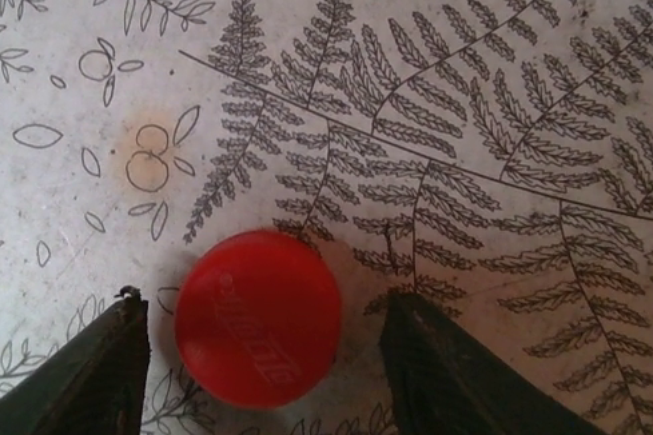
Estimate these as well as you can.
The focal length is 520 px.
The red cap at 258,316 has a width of 3.0 centimeters.
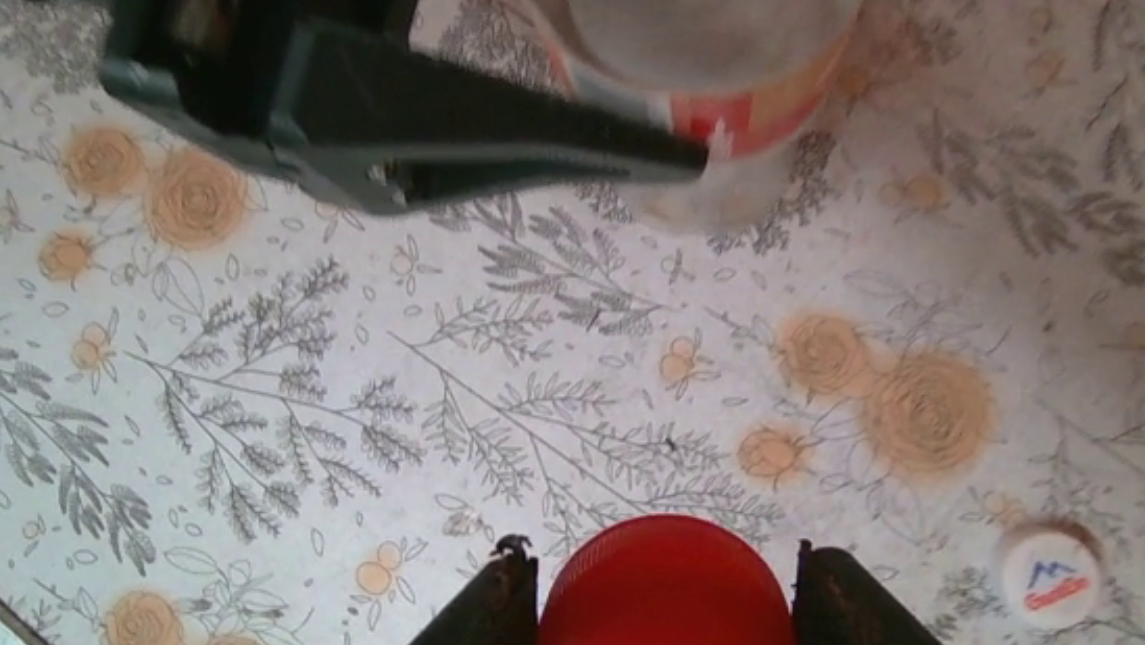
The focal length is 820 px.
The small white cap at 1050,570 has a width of 3.3 centimeters.
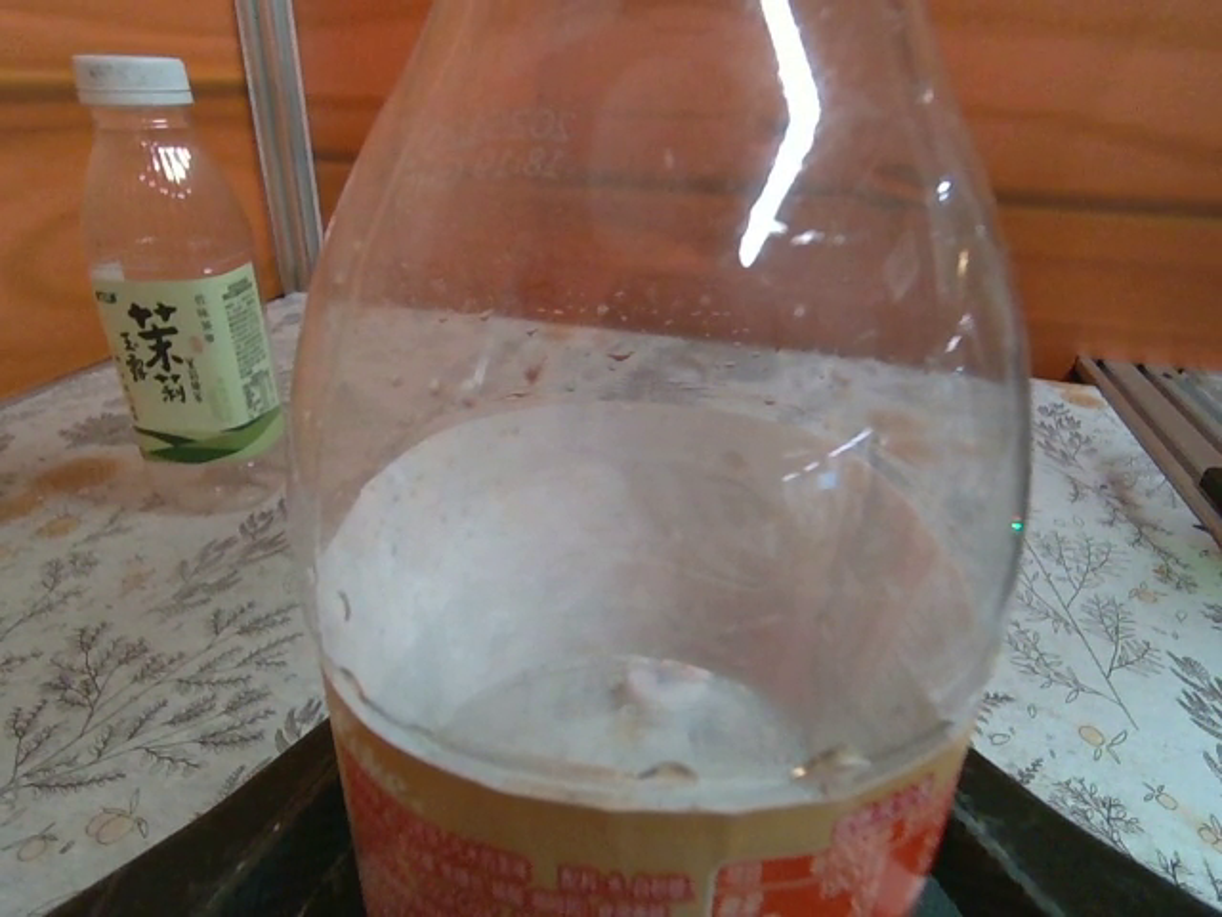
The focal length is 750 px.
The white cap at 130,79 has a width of 1.8 centimeters.
